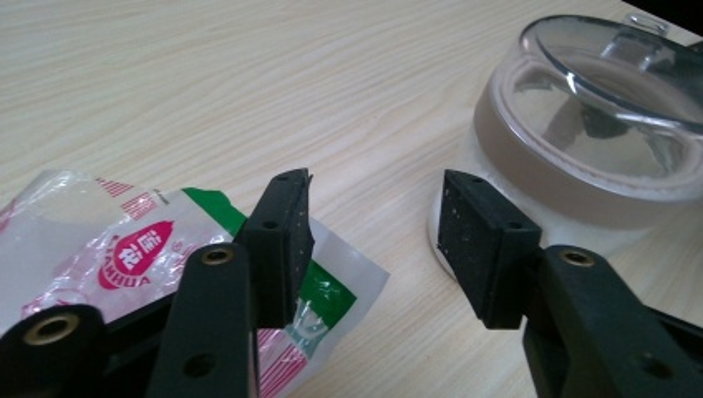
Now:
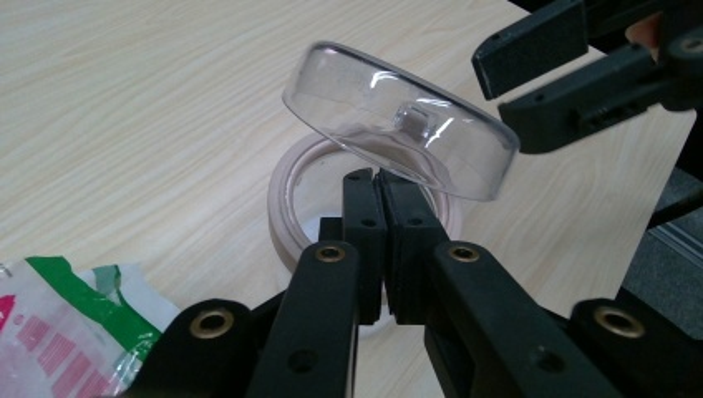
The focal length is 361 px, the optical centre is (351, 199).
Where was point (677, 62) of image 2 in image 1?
moved
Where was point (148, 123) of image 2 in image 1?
[282, 95]
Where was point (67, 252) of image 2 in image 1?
hidden
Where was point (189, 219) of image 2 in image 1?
[322, 191]
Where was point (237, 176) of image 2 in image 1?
[372, 155]
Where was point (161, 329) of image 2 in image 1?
[341, 279]
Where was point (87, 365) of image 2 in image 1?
hidden
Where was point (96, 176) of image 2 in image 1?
[231, 137]
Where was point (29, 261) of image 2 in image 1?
[186, 191]
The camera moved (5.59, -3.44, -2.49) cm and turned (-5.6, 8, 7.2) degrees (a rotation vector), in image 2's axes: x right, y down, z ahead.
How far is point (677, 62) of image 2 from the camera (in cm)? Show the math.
In image 1: it moved, so can't triangulate
Estimated depth: about 10.1 cm
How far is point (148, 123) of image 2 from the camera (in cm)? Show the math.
In image 1: (282, 95)
Lens distortion: small
With the camera's turn undone = (282, 95) rotated by (5.6, -8, -7.2) degrees = (209, 64)
Shift in x = 209 - 148 = 61 px
Pixels from centre = 209 - 351 = -142 px
Depth = (focal length * move right - pixels from centre * move ahead) / shift = (361 * 5.59 - (-142) * (-2.49)) / 61 = (2017.99 - 353.58) / 61 = 1664.41 / 61 = 27.3 cm
